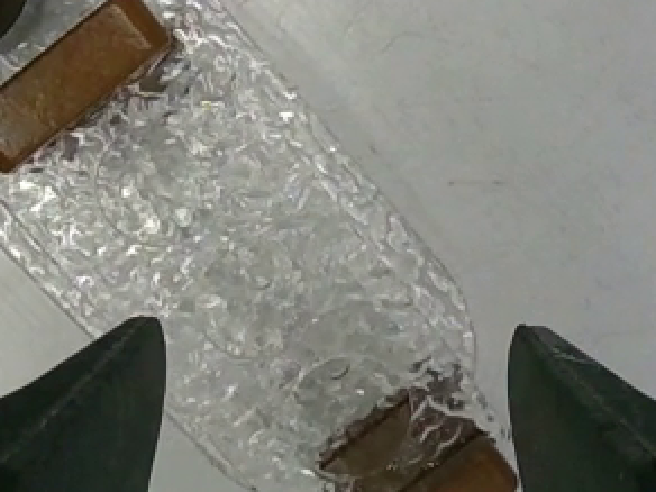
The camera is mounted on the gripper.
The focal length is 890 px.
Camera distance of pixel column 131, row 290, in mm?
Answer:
about 332 mm
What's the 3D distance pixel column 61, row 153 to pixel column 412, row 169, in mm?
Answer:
about 128 mm
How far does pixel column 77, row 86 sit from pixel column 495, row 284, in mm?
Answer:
about 183 mm
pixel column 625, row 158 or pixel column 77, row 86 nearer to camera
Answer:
pixel column 77, row 86
